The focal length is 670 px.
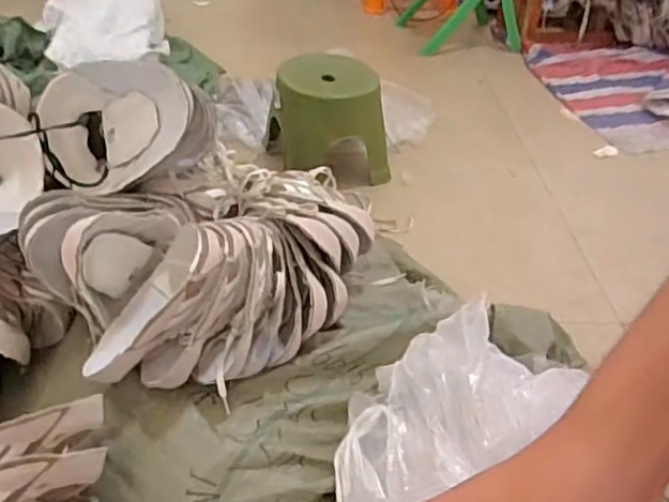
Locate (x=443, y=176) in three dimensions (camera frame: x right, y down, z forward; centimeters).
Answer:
(27.1, -18.6, 167.6)

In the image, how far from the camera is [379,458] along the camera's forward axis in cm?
67.3

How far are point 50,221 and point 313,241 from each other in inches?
12.78

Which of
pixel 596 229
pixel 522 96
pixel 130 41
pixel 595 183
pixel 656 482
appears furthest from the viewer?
pixel 522 96

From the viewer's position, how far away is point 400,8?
2730 mm

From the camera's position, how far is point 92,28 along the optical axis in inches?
72.43

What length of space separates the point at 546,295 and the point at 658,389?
103.9 cm

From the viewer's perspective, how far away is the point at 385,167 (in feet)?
5.361

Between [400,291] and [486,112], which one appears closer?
[400,291]

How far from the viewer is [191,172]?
1040mm

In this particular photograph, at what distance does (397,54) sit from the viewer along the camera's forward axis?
97.24 inches

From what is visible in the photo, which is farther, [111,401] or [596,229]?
[596,229]

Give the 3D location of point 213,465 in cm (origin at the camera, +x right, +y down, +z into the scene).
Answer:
(-13.7, 24.2, 75.1)

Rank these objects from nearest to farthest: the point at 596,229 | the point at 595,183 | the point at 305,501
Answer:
the point at 305,501
the point at 596,229
the point at 595,183

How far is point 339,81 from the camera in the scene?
5.110ft

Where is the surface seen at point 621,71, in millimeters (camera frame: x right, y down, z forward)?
(1028, -644, 2440)

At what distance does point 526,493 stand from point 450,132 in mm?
1707

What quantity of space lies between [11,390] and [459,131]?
53.52 inches

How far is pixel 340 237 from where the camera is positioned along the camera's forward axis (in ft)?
2.988

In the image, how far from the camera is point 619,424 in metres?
0.248

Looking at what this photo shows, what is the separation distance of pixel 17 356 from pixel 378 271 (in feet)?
1.736

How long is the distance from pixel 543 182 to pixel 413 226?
413 mm

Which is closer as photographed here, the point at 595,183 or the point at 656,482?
the point at 656,482
